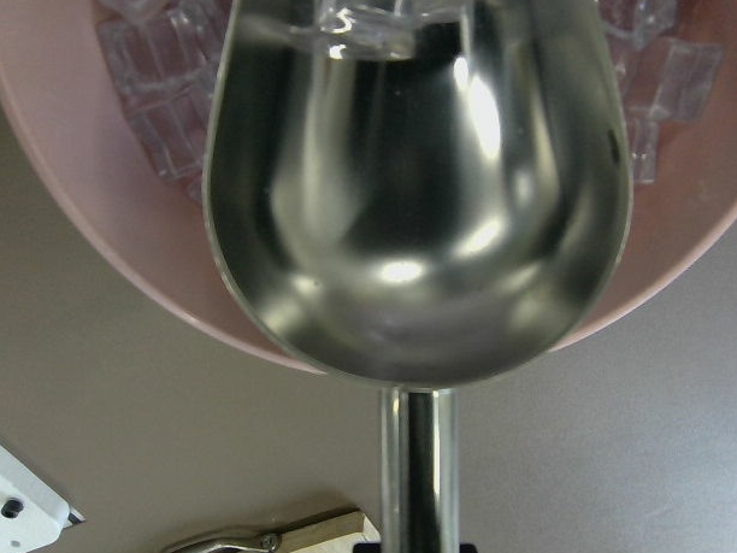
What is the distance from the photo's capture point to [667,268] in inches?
6.27

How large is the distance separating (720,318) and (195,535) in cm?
34.7

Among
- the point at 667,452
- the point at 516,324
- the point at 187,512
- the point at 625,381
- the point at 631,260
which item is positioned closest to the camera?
the point at 516,324

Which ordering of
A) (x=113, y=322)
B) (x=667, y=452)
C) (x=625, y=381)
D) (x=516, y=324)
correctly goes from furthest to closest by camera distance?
(x=667, y=452), (x=625, y=381), (x=113, y=322), (x=516, y=324)

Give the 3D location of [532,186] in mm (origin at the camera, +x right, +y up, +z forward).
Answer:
(39, 21, 132)

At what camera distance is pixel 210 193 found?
12.3 centimetres

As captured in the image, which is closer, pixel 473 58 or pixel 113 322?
pixel 473 58

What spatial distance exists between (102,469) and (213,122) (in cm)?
29.6

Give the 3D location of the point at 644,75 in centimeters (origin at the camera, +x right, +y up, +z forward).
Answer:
(8.2, 6.0, 16.6)

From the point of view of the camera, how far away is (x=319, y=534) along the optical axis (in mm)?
358

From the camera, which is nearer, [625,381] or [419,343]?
[419,343]

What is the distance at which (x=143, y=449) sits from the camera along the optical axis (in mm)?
334

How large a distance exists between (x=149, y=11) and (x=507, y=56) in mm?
104

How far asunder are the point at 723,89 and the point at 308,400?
241mm

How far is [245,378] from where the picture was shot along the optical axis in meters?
0.31

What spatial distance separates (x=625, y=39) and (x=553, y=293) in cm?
9.1

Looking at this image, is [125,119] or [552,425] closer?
[125,119]

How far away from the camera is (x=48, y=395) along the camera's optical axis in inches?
12.25

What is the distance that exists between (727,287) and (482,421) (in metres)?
0.14

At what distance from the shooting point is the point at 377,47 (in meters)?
0.14

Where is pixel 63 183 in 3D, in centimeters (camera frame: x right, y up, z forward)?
(-8.2, 2.5, 14.9)

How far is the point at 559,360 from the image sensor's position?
0.30 metres

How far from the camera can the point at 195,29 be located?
16.6 centimetres
